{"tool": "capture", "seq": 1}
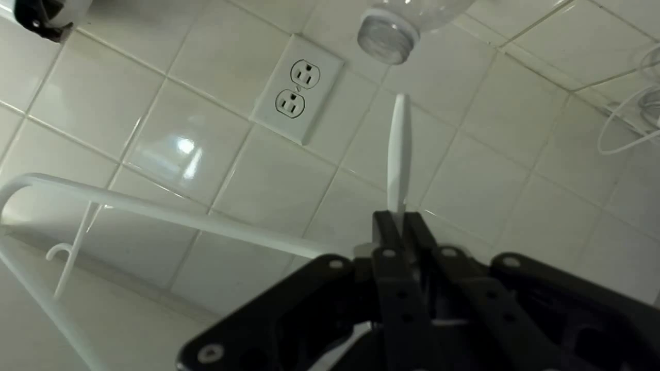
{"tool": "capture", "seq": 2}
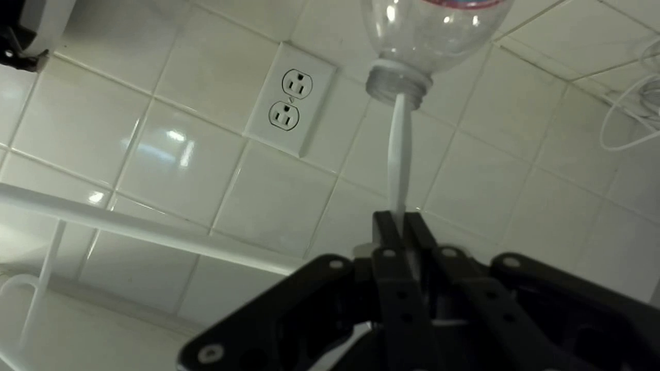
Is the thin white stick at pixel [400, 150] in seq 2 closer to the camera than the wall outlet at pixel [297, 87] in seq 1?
Yes
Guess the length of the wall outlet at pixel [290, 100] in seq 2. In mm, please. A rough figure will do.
~112 millimetres
